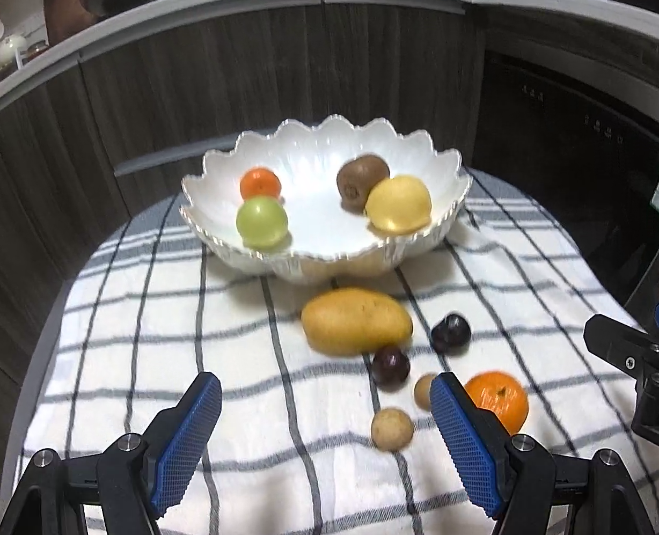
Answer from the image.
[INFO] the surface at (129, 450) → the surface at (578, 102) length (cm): 69.7
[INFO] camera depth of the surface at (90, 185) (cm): 72.3
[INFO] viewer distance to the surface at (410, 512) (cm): 14.3
